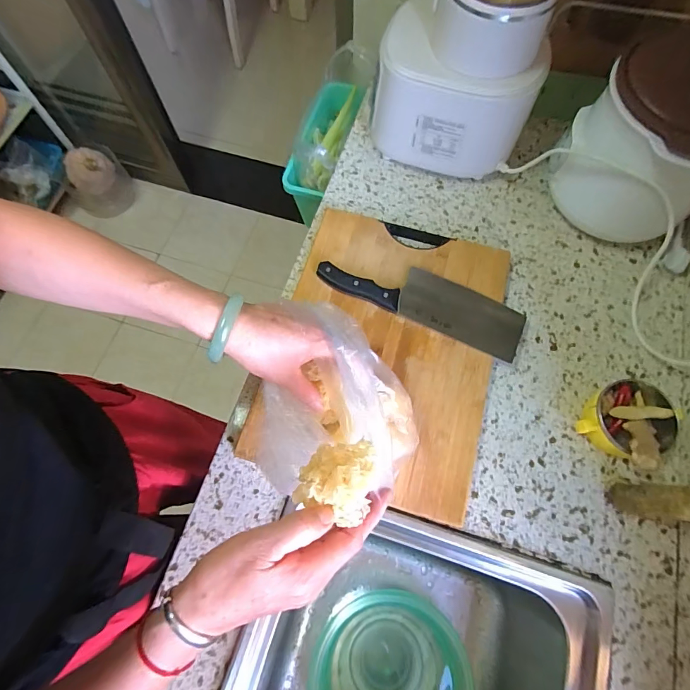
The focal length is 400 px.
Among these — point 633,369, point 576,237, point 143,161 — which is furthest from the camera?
point 143,161

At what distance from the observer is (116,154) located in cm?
155.1

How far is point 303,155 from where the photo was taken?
64.9 cm

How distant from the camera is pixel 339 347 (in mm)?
374

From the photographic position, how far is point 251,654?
454 millimetres

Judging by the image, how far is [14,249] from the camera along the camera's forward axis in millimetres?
310

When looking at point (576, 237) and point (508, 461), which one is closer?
point (508, 461)

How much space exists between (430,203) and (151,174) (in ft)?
4.62

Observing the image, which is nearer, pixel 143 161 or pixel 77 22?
pixel 77 22

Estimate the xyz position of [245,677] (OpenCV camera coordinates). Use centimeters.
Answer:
(-11.2, 37.4, 44.8)

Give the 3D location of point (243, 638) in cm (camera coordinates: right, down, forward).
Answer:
(-11.6, 33.5, 45.6)

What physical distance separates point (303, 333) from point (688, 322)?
1.912 feet

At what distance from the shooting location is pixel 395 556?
0.65 m

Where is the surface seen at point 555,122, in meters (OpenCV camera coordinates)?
(0.381, -0.403, 0.716)

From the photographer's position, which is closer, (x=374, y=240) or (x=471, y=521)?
(x=471, y=521)

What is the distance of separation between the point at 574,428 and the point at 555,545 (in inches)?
5.84

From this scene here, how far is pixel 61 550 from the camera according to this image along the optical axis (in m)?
0.29

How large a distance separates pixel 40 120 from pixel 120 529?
167.9 centimetres

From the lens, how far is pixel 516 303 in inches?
23.64

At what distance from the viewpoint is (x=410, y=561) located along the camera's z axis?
0.65 meters

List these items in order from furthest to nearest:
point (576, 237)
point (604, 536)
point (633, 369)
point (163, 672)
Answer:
point (576, 237), point (633, 369), point (604, 536), point (163, 672)

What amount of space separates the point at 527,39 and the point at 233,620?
2.212 feet

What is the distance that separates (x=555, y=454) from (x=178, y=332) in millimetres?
1322
